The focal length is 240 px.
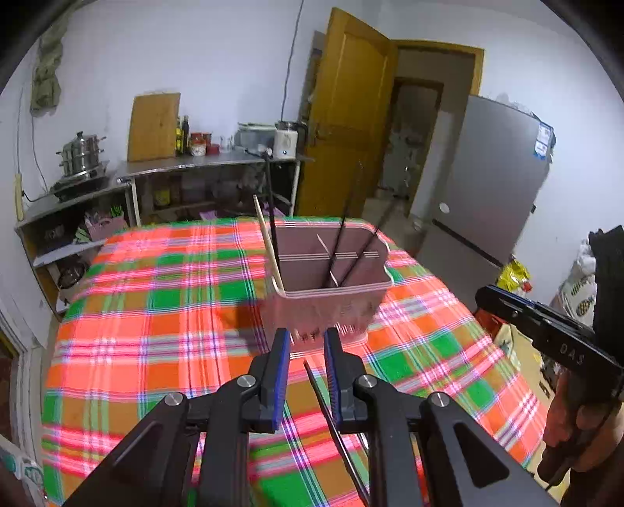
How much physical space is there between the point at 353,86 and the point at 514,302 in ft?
6.19

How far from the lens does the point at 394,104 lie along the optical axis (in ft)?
8.97

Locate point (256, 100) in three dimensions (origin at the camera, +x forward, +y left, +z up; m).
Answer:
(1.375, 0.379, 1.248)

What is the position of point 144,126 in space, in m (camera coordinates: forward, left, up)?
(1.002, 1.008, 0.899)

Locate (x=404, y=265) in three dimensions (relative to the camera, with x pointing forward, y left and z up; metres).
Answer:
(0.522, -0.218, 0.018)

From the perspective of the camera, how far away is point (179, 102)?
1076 millimetres

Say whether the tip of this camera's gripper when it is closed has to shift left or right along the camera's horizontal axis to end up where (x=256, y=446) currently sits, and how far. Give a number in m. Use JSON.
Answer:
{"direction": "left", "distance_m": 0.055}

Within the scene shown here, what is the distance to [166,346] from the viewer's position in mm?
263

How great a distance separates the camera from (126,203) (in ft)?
2.94

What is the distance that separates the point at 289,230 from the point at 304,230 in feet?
0.07

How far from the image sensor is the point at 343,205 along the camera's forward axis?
206.6 centimetres

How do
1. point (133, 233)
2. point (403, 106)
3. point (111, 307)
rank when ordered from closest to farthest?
point (111, 307) → point (133, 233) → point (403, 106)

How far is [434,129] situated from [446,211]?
6.849 ft

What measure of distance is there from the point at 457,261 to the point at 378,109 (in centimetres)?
144.7

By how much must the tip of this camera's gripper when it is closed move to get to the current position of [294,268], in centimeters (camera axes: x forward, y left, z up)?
(14.2, 1.6, 3.9)

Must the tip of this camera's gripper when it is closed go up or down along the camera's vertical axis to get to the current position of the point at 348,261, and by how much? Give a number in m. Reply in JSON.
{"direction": "up", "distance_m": 0.049}

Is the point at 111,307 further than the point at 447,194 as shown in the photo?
No

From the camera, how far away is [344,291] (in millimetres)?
256

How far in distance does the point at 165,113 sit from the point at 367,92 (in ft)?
4.88

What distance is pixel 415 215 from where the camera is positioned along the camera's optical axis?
2.99 metres

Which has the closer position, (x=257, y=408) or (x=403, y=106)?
(x=257, y=408)

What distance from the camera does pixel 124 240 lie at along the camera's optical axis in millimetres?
448

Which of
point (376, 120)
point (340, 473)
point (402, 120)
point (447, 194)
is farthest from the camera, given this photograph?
point (402, 120)

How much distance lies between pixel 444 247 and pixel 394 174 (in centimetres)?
292.5

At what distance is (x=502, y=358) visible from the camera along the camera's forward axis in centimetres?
32.2

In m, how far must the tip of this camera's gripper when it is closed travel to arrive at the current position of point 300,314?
0.13

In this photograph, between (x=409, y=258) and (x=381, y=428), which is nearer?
(x=381, y=428)
